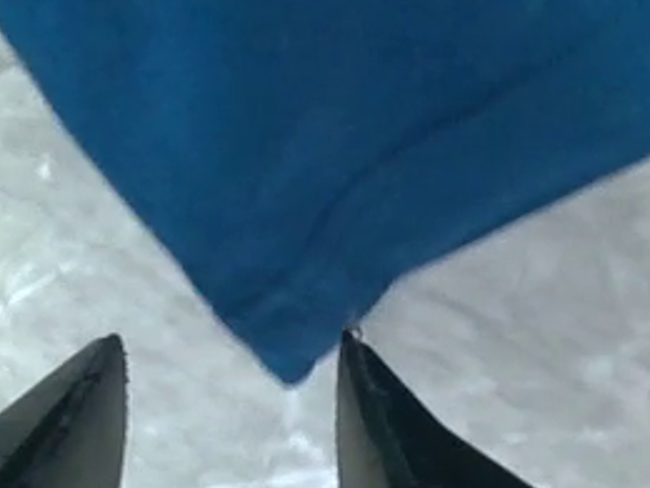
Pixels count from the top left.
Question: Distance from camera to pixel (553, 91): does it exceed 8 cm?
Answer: Yep

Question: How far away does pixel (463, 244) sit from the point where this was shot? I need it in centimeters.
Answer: 19.2 cm

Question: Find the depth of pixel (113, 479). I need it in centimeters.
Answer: 13.9 cm

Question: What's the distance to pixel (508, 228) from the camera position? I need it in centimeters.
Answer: 19.2 cm

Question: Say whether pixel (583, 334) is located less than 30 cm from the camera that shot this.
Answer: Yep

